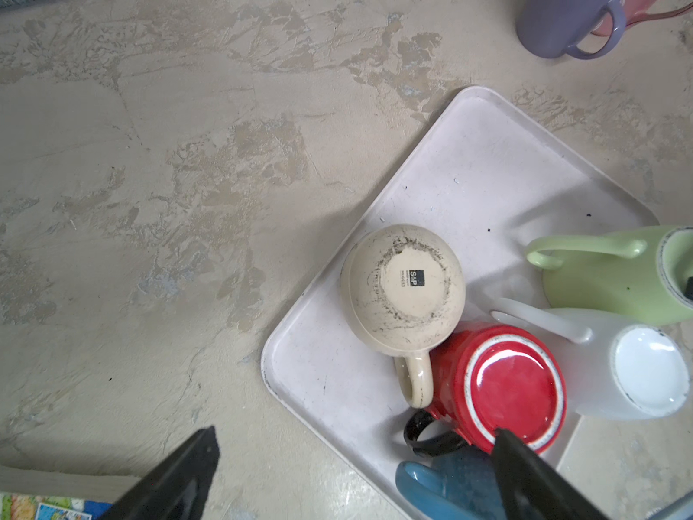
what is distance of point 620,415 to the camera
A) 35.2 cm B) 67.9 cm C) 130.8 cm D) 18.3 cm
D
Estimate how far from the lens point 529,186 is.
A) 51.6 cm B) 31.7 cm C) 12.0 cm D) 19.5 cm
B
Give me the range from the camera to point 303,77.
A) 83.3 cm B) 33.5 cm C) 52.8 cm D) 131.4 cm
B
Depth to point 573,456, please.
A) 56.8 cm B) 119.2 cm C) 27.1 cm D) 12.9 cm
C
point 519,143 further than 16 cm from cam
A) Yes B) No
A
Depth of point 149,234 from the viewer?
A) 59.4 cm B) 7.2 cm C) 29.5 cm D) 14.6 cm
C
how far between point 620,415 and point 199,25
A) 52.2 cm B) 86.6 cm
A
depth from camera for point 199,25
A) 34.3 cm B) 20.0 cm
A
